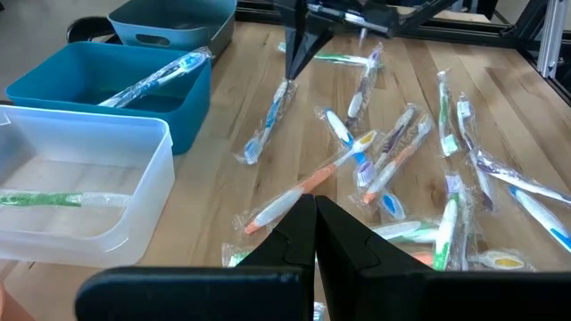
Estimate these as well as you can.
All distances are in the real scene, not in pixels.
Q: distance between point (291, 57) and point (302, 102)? approx. 9.7 centimeters
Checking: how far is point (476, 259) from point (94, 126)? approx. 38.3 centimeters
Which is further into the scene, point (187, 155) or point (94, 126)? point (187, 155)
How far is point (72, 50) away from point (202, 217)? approx. 28.8 centimeters
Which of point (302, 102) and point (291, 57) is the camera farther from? point (302, 102)
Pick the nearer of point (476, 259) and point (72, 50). point (476, 259)
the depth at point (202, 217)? approx. 28.2 centimeters
